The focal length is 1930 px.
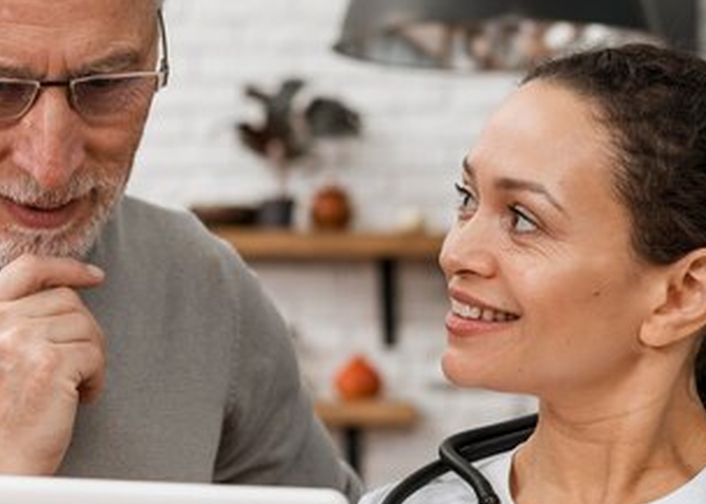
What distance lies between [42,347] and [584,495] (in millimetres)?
484

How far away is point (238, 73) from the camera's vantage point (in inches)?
211

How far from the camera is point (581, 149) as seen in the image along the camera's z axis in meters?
1.65

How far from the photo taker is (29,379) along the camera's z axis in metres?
1.56

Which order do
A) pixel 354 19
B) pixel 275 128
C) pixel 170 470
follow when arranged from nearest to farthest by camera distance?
pixel 170 470, pixel 354 19, pixel 275 128

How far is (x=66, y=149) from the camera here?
1.64 meters

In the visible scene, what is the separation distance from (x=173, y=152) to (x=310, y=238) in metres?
0.51

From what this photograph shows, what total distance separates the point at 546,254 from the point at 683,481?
0.76ft

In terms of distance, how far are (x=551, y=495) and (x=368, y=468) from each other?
3.62 metres

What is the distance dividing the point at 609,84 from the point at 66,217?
0.49m

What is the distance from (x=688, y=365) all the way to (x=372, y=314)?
360 centimetres

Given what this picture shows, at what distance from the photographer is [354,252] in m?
5.07

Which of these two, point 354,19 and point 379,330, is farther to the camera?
point 379,330

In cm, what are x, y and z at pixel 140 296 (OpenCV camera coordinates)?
(-21, 4, 193)

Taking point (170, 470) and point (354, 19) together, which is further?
point (354, 19)

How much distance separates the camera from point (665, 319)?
1.68 m

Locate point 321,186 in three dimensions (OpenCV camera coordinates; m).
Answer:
(-0.09, -0.18, 5.27)

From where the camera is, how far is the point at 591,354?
1.65 metres

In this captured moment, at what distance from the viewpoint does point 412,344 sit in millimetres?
5325

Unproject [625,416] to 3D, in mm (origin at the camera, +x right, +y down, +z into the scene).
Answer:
(235, 142, 1674)

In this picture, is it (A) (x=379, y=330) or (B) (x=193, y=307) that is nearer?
(B) (x=193, y=307)

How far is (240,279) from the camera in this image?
2.05 metres

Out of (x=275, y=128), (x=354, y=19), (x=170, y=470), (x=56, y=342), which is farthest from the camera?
(x=275, y=128)
